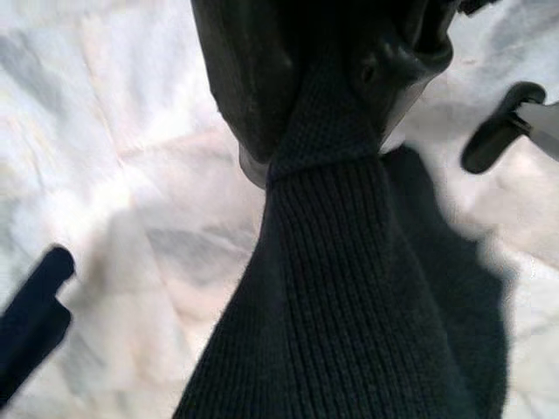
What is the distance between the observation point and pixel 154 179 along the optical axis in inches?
28.91

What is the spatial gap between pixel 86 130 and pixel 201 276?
39.1 centimetres

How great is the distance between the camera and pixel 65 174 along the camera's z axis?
0.75 m

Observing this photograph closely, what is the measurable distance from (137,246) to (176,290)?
133 mm

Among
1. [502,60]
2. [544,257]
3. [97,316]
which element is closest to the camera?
[502,60]

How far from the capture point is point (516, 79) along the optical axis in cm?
61.5

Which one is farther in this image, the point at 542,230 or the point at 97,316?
the point at 97,316

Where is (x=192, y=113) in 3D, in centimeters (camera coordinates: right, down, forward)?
(-17.8, -20.3, 70.3)

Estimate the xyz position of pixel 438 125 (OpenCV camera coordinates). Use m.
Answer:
(0.293, -0.165, 0.643)

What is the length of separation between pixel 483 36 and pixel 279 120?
702mm

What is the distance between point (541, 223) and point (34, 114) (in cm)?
105.6

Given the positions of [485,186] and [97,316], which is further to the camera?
[97,316]

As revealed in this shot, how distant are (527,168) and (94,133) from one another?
0.86 m

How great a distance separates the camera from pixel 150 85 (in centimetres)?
68.9

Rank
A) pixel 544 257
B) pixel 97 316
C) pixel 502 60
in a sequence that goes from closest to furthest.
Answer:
pixel 502 60 < pixel 544 257 < pixel 97 316

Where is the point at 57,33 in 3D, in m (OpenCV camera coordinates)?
(-0.434, -0.351, 0.671)

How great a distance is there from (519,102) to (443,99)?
0.12 m

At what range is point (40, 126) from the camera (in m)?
0.72

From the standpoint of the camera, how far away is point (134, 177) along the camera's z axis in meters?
0.74

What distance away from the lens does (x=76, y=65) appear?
68.5 cm

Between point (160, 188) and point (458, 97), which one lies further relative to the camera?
point (160, 188)

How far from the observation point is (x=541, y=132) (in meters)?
0.49

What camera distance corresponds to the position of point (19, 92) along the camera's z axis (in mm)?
705
